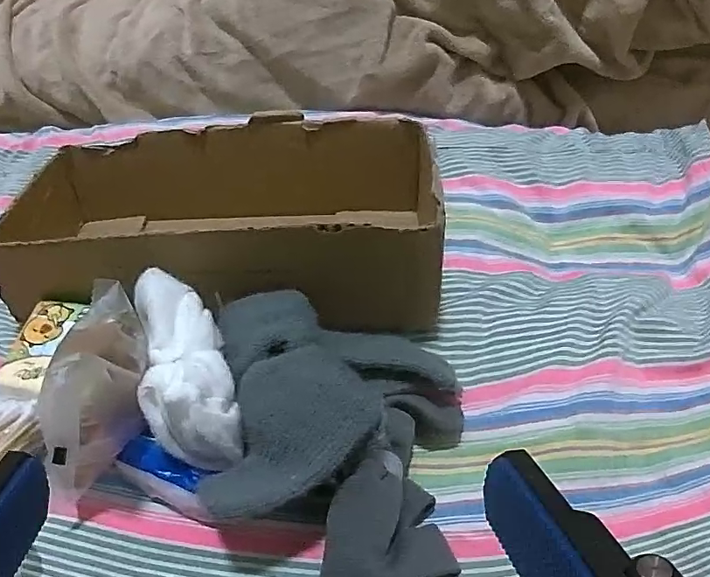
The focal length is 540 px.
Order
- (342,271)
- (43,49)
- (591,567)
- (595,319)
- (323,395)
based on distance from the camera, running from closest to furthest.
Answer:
(591,567) < (323,395) < (342,271) < (595,319) < (43,49)

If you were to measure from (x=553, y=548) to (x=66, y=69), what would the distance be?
59.6 cm

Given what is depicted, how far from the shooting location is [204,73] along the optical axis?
46.1 centimetres

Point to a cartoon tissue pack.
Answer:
[43, 337]

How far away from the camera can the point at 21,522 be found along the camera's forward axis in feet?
0.275

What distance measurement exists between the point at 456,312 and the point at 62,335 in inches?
8.44

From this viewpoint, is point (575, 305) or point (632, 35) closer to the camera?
point (575, 305)

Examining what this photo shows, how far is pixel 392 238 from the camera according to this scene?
244mm

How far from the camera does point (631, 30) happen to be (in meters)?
0.389

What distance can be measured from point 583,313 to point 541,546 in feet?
0.752

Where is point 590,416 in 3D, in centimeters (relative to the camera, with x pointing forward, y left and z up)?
(24.2, -11.8, -6.1)

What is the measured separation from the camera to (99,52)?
1.589 feet

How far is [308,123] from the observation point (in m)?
0.335

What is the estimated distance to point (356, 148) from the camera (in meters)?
0.340

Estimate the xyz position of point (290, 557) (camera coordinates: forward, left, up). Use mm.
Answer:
(203, 23, -111)

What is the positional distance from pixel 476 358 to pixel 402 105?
251 millimetres

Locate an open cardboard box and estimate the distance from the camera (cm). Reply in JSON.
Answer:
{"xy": [220, 242], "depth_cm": 24.4}

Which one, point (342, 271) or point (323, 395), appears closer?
point (323, 395)

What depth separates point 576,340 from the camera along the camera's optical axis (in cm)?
27.8
